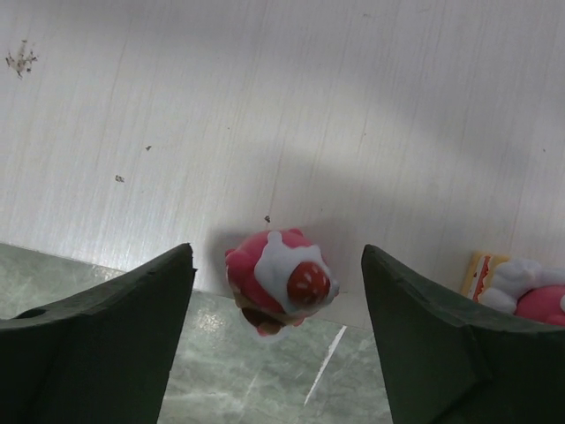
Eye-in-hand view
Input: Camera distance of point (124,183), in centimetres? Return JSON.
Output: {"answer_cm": 16.7}
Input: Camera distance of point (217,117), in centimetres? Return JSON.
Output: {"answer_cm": 16.6}
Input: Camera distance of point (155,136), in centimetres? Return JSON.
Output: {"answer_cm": 16.7}
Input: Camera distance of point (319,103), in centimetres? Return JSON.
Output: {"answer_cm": 16.5}
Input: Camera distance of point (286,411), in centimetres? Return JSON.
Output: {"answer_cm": 22.4}
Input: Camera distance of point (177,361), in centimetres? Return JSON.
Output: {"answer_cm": 22.8}
